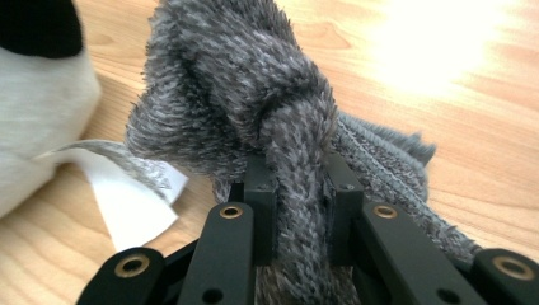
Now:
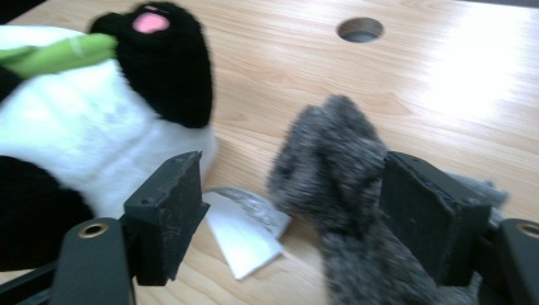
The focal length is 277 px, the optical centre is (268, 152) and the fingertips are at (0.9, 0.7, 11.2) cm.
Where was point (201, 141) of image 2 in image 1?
[54, 77]
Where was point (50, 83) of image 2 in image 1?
out of view
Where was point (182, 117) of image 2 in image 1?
[5, 36]
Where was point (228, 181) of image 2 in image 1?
[121, 134]
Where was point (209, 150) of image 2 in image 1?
[77, 91]
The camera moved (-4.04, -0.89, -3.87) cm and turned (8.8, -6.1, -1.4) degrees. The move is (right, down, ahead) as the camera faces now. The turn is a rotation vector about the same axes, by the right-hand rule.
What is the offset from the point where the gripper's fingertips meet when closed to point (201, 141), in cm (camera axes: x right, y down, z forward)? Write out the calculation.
Match in image 1: (54, 77)
Lens distortion: small
Without the rotation = (54, 77) rotated by (-8.8, 6.1, 1.4) degrees = (104, 120)
Parallax in x = 104 - 201 = -97 px
Pixels from centre = 104 - 268 = -164 px
Depth = (focal length * move right - pixels from centre * move ahead) / parallax = (277 * (-4.04) - (-164) * (-3.87)) / (-97) = (-1119.08 - 634.68) / (-97) = -1753.76 / (-97) = 18.1 cm
Right of the camera = (x - centre x) * depth / focal length = (201 - 268) * 18.1 / 277 = -4.4 cm
Down from the camera = (y - centre y) * depth / focal length = (141 - 152) * 18.1 / 277 = -0.7 cm
Offset = (right, down, depth) - fingertips = (-4.4, -0.7, 18.1) - (0.9, 0.7, 11.2) = (-5.3, -1.4, 6.9) cm
Between the fingers? no
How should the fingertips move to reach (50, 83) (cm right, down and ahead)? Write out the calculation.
Match in image 1: out of view, so can't triangulate
Estimated depth: about 14.9 cm
Right of the camera: about -11.9 cm
Down from the camera: about -3.8 cm
Offset = (right, down, depth) - fingertips = (-11.9, -3.8, 14.9) - (0.9, 0.7, 11.2) = (-12.8, -4.5, 3.7) cm
Between the fingers? no
